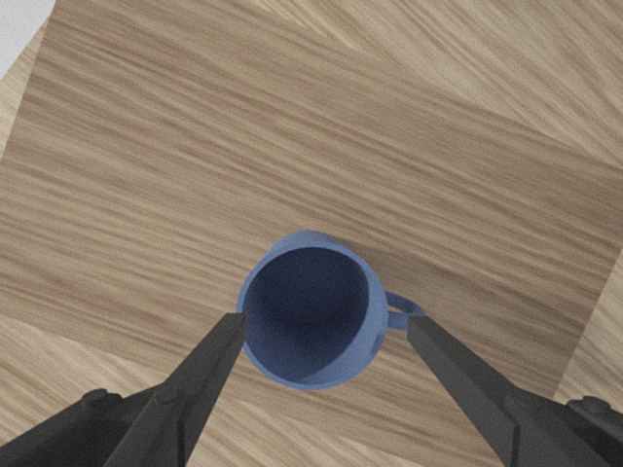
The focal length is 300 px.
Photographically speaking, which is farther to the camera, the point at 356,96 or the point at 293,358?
the point at 356,96

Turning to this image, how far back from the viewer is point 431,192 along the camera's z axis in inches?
9.78

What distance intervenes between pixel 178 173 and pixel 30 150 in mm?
115

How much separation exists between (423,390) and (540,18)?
0.323m

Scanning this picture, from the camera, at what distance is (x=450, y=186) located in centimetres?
24.9

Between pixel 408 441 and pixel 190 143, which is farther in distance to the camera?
pixel 408 441

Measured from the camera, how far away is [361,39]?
238 mm

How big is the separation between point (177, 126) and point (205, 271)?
0.118 meters

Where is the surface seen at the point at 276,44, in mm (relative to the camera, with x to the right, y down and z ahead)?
(-27, -149, 235)

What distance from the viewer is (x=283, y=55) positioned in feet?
0.775

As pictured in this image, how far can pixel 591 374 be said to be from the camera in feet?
0.871

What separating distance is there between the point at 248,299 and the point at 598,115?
0.316 meters

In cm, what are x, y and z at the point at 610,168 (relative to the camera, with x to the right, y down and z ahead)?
(25.3, -5.5, 25.3)

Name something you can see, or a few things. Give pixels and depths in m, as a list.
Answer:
- mug (316, 312): 0.248 m

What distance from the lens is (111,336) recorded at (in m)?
0.247

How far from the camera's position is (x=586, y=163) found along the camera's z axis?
252 millimetres

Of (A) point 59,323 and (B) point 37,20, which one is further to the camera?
(B) point 37,20

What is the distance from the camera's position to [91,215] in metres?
0.239
